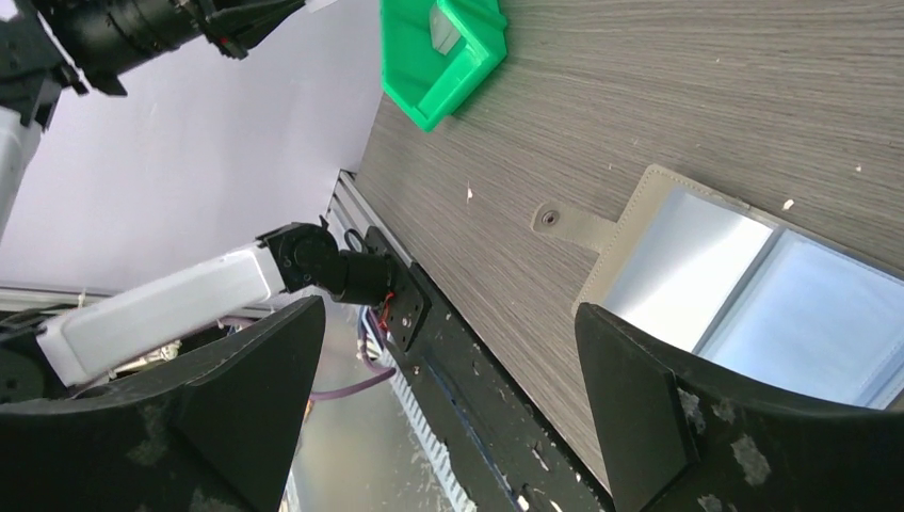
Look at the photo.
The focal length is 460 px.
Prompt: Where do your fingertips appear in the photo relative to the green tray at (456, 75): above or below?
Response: below

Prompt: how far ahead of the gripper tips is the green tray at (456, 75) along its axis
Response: 0.323 m

